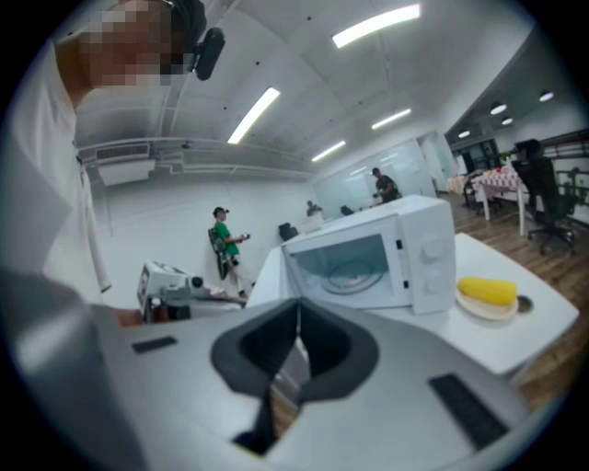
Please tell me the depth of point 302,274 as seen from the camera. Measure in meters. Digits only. 0.49
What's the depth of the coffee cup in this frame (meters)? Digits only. not in frame
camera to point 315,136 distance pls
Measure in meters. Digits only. 4.29
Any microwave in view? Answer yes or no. yes
